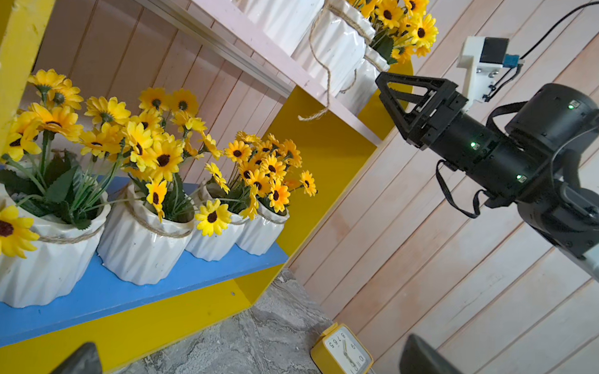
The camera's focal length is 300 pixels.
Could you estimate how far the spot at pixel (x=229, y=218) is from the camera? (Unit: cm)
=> The camera is 30.9 cm from the spot at pixel (x=229, y=218).
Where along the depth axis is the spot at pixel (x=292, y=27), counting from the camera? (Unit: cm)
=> Roughly 26.6 cm from the viewpoint.
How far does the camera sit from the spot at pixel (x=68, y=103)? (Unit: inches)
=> Close to 9.8 in.
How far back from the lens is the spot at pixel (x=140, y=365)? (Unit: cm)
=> Maybe 38.6 cm.
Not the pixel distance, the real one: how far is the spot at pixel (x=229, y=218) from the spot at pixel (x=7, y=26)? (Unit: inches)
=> I'd say 9.1 in.
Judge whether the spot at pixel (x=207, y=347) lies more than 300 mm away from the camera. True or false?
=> true
